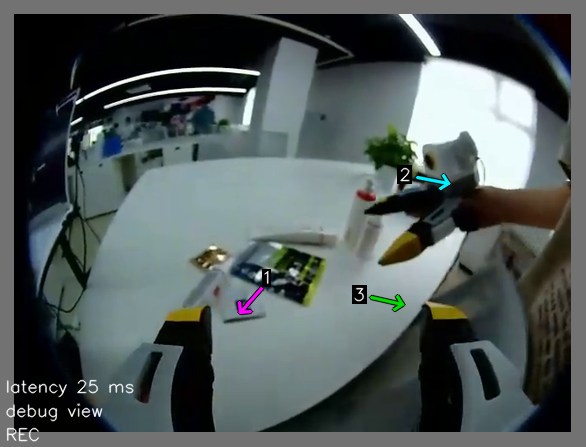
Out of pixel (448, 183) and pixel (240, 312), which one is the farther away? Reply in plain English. Of pixel (448, 183) and pixel (240, 312), the one sitting further away is pixel (240, 312).
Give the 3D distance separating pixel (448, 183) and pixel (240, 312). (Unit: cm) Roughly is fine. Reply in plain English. Between pixel (448, 183) and pixel (240, 312), the distance is 32 cm.
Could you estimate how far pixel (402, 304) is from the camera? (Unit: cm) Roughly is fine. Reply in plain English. Pixel (402, 304) sits 29 cm from the camera.
